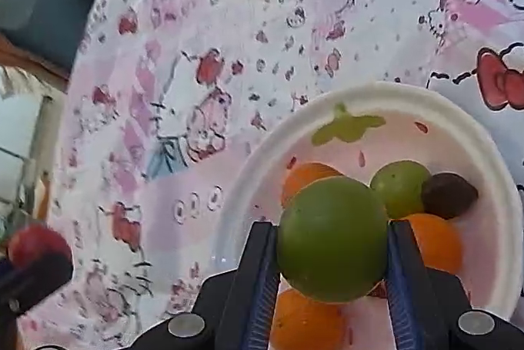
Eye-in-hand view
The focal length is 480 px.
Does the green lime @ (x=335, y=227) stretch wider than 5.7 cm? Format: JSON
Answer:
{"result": false}
